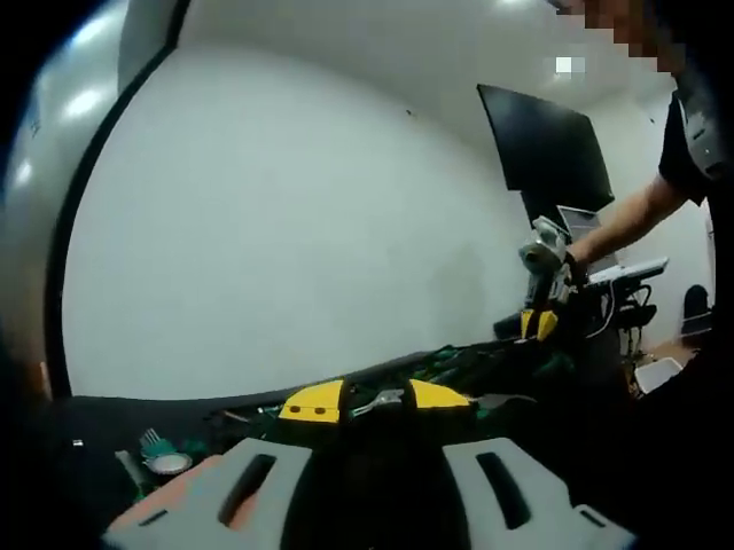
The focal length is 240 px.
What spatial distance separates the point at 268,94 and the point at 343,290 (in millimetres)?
910

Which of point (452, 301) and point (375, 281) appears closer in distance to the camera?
point (375, 281)

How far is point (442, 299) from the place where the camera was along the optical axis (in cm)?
107.0

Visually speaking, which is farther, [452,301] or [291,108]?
[452,301]

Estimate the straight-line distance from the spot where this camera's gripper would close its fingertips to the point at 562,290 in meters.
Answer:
0.349

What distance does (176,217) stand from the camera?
1.620 feet

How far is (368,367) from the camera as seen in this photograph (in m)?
0.734

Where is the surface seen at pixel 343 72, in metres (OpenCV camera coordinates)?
(-0.181, -1.269, 1.127)

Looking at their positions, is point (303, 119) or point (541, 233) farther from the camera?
point (303, 119)

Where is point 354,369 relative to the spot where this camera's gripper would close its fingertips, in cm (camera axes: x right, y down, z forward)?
(-5.3, 25.0, 60.5)

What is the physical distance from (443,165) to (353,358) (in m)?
1.301

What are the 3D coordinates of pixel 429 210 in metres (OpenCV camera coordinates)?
(0.290, -0.327, 1.179)

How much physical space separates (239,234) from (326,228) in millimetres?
293

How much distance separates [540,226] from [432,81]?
174.4 centimetres

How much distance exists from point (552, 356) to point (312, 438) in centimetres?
34.3

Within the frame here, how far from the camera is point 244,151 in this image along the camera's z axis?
0.666 m

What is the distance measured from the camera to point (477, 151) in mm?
1994

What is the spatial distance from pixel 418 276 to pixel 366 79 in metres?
1.380

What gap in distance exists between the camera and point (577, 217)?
0.538 meters

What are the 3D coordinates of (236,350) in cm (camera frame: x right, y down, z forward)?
(-34.6, 19.2, 53.0)

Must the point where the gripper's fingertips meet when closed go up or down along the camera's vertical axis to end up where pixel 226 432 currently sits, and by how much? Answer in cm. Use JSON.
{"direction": "down", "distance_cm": 12.0}

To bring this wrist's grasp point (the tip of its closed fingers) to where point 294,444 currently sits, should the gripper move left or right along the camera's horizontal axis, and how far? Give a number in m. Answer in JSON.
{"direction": "left", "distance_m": 0.021}

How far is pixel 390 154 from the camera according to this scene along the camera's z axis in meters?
1.123

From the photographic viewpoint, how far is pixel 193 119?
21.77 inches

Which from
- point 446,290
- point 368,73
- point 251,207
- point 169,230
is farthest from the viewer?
point 368,73

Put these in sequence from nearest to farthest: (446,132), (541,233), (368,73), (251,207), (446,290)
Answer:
(541,233), (251,207), (446,290), (368,73), (446,132)

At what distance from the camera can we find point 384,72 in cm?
125.0
